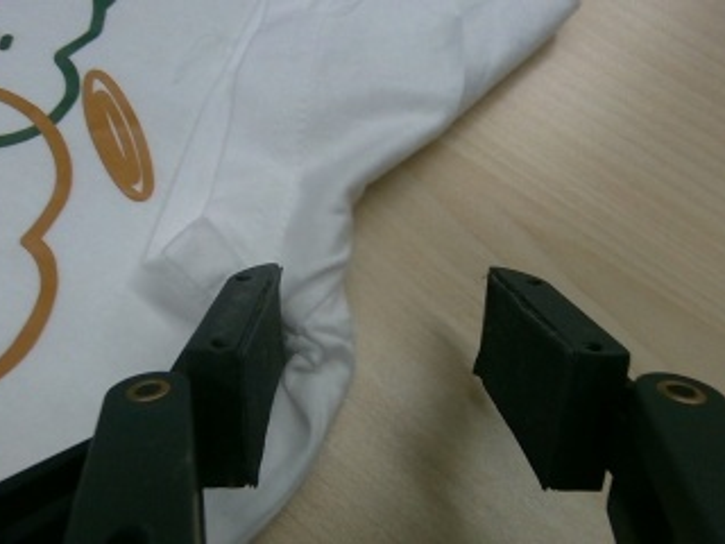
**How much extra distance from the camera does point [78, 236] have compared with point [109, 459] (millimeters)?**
62

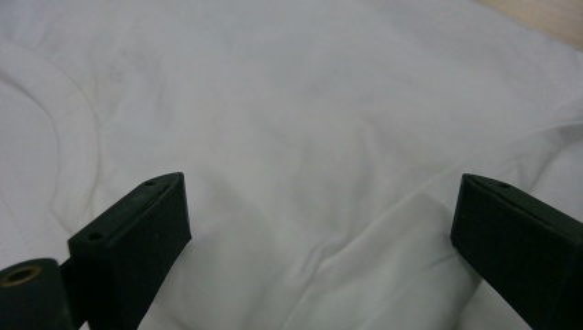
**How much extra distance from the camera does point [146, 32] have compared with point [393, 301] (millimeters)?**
62

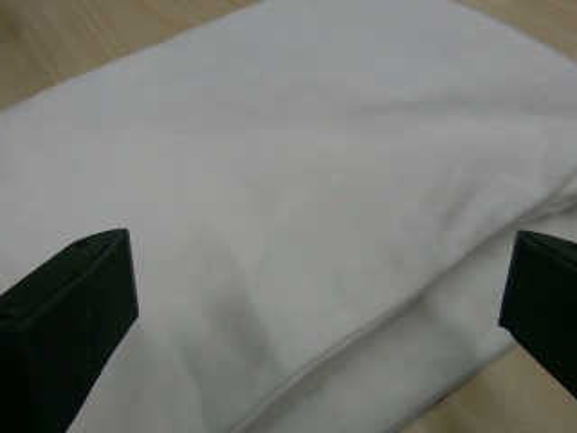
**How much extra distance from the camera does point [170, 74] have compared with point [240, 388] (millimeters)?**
67

